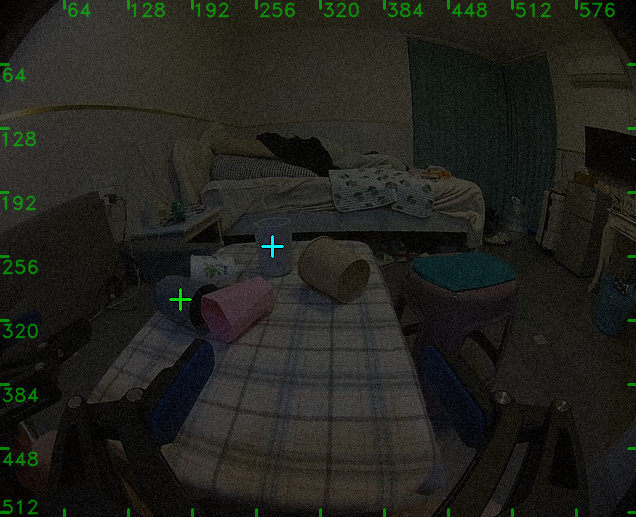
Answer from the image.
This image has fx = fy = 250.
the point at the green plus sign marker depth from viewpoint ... 0.298 m
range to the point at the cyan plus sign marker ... 0.454 m
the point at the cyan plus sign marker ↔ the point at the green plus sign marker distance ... 0.201 m
